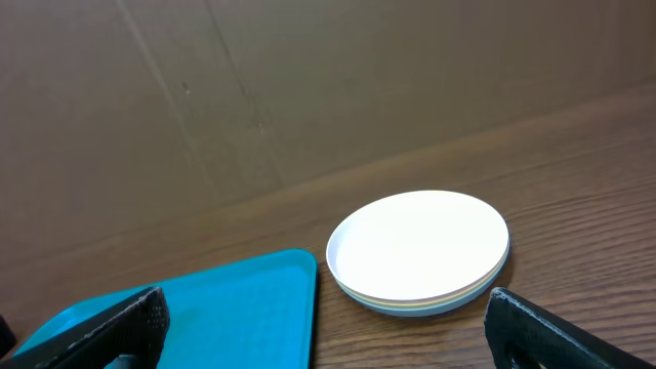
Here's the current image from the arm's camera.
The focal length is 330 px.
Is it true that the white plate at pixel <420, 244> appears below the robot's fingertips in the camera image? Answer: No
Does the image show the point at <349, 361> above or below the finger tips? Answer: Below
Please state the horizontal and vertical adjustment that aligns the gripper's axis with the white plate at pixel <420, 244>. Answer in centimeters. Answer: Right by 10.4 centimeters / down by 14.2 centimeters
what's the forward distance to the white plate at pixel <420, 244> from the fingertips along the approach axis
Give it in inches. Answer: ~9.2 inches
